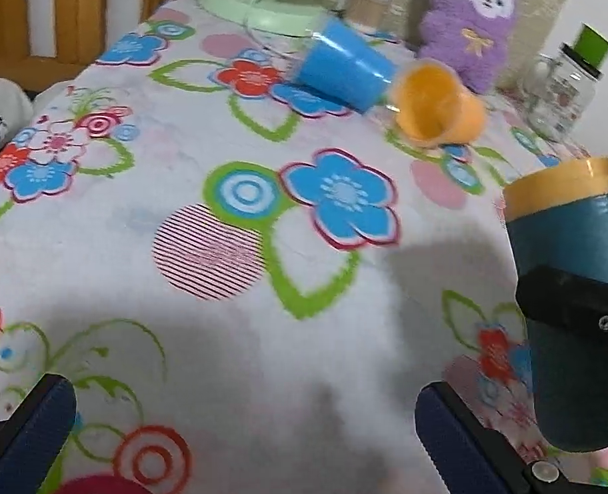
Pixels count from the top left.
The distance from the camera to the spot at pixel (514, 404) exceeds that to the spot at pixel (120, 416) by 67 millimeters.
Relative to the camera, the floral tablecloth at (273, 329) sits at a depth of 189 millimeters.
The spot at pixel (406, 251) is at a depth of 255 millimeters.
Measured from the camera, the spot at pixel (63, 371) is 141 millimeters away.
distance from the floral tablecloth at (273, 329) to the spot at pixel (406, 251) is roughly 109 millimeters
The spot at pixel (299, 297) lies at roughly 206 millimeters from the camera.
